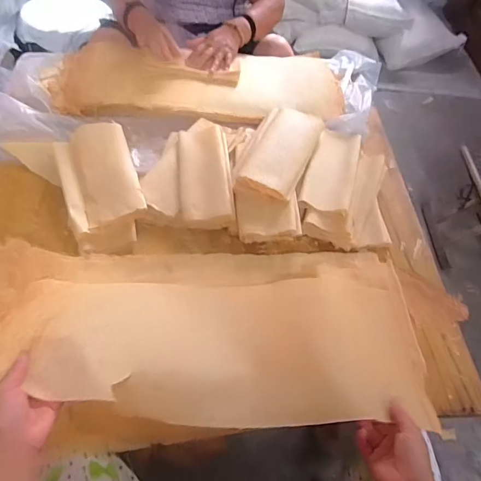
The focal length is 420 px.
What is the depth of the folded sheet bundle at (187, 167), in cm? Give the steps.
Edges: (199, 119), (199, 228)
Physical span ≈ 23.8 cm
Apparent span = 228 - 119 = 109 px
Depth = focal length × physical span / apparent span = 420 × 23.8 / 109 = 91.7 cm
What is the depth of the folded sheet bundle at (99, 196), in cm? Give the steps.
Edges: (87, 123), (117, 253)
Physical span ≈ 27.9 cm
Apparent span = √((117 - 87)² + (253 - 123)²) = 133 px
Depth = focal length × physical span / apparent span = 420 × 27.9 / 133 = 88.1 cm
